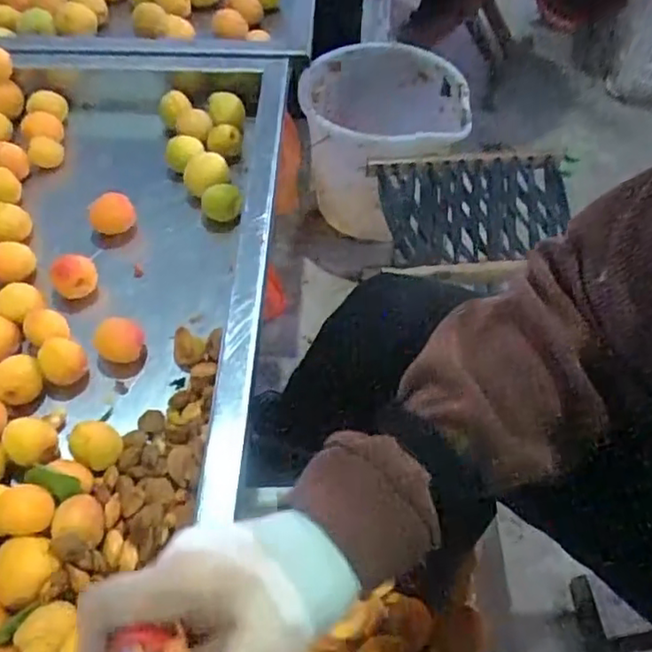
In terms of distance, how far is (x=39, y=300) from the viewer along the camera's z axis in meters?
0.538

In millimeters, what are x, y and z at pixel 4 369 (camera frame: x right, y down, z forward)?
(-244, 33, 475)

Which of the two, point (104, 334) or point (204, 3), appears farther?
point (204, 3)

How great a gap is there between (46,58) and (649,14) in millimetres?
1120

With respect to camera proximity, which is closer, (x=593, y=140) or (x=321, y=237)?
(x=321, y=237)

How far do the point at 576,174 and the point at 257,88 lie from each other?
3.063ft

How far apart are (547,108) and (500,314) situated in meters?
1.159

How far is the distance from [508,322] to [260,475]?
521mm

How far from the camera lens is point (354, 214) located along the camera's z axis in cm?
107.0

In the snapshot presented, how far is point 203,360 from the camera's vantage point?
50.5cm

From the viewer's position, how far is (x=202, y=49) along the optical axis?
27.60 inches

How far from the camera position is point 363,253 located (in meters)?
1.113

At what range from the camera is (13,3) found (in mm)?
791

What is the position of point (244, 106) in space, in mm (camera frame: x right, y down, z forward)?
(-90, -244, 694)

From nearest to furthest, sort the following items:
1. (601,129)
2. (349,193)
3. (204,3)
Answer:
(204,3) < (349,193) < (601,129)

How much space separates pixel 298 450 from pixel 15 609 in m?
0.460

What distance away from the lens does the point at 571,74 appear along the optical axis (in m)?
1.329

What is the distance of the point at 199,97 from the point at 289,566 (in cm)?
58.5

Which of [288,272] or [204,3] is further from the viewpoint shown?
[288,272]

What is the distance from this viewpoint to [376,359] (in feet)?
2.589

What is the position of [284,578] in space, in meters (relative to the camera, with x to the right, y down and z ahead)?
(-0.018, 0.112, 0.277)

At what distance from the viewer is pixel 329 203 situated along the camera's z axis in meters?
1.053

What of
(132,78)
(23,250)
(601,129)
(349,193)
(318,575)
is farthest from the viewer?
(601,129)
